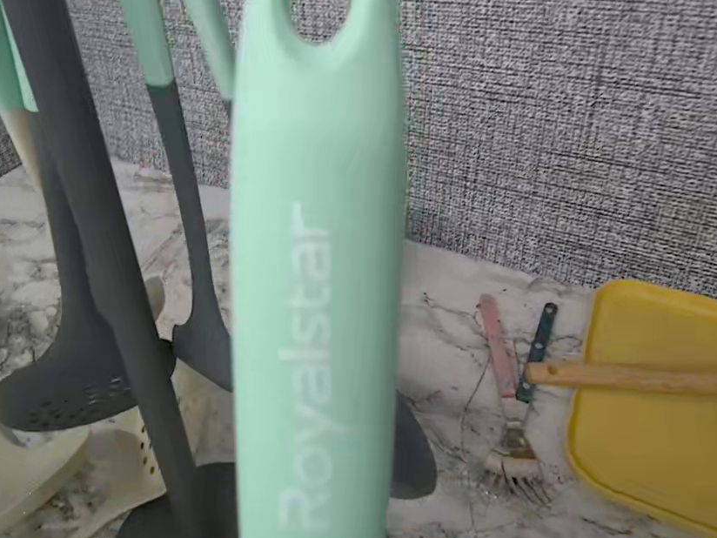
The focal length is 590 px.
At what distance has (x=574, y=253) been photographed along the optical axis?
1.989 feet

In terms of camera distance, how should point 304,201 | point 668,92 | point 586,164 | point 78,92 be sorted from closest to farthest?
point 304,201, point 78,92, point 668,92, point 586,164

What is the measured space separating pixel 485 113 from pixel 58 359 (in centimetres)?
43.9

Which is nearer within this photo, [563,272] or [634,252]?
[634,252]

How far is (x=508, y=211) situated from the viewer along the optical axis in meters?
0.608

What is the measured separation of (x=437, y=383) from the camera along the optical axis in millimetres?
520

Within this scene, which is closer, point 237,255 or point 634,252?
point 237,255

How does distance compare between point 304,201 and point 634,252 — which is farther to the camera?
point 634,252

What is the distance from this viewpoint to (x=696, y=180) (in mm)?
519

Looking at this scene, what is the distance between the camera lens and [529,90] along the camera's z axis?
540 mm

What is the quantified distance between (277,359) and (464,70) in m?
0.539

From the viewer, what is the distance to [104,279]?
23.1 cm

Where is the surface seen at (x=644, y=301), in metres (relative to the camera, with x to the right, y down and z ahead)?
(0.263, 0.026, 0.570)

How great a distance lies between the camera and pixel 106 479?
0.456m

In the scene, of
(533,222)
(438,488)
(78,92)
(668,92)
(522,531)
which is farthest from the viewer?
(533,222)

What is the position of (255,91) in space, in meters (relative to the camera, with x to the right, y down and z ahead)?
(-0.011, -0.017, 0.059)

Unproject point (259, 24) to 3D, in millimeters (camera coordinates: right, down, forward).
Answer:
(-11, -24, 60)

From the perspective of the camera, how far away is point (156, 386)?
0.276 m

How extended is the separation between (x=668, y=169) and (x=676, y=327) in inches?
5.11

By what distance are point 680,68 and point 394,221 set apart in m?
0.505

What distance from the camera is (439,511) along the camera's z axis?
0.431 meters

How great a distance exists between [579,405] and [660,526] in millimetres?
95

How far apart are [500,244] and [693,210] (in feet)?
0.571
